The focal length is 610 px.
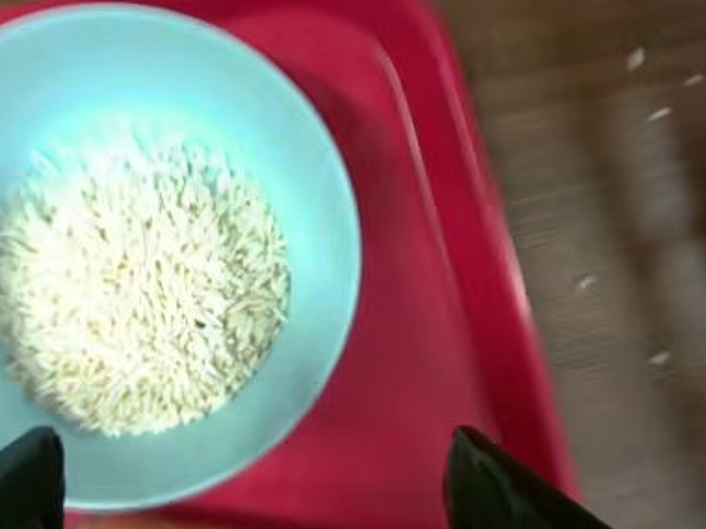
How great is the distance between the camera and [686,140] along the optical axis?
0.224 m

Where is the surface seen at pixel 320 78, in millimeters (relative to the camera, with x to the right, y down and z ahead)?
(-11, -60, 194)

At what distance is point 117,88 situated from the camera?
0.157 metres

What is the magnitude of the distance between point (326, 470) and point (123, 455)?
0.067 metres

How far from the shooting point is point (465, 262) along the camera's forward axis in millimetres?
199

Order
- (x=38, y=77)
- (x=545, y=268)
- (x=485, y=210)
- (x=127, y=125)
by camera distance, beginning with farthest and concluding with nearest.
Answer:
(x=545, y=268)
(x=485, y=210)
(x=127, y=125)
(x=38, y=77)

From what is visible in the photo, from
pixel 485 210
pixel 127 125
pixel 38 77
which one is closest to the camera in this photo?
pixel 38 77

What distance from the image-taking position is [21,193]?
0.543ft

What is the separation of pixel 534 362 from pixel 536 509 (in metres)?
0.126

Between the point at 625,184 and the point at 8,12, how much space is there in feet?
0.689

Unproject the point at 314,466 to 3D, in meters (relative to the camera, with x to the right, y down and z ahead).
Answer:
(-0.013, 0.064, 0.192)

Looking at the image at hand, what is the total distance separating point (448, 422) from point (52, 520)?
139 millimetres

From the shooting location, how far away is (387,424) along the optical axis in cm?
19.8

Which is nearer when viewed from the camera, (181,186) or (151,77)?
(151,77)

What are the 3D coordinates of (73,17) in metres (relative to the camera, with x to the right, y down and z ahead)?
(-0.066, -0.058, 0.132)

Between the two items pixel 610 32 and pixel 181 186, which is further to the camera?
pixel 610 32

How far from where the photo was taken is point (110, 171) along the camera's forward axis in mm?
170

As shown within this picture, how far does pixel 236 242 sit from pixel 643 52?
156mm

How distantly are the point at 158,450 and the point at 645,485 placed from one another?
0.162 meters

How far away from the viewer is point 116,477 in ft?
0.469

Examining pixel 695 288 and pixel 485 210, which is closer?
pixel 485 210

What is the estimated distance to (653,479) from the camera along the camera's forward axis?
21.9 centimetres

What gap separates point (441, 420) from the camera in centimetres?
20.2
